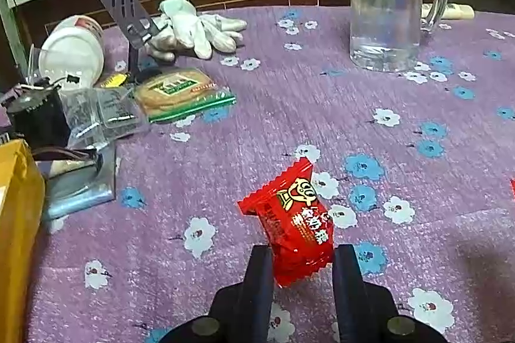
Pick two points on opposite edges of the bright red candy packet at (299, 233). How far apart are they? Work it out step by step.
Actual size ~ 3.6 cm
Edge pixels: (272, 180), (318, 271)
Size in pixels = sqrt((318 - 272)**2 + (271 - 180)**2) = 102 px
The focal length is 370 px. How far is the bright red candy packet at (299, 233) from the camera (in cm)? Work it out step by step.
Depth = focal length * actual size / size in pixels = 370 * 3.6 / 102 = 13.1 cm
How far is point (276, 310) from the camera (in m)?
0.169
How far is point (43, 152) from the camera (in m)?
0.228
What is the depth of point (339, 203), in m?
0.225
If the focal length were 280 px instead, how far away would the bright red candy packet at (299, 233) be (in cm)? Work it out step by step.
Depth = focal length * actual size / size in pixels = 280 * 3.6 / 102 = 9.9 cm
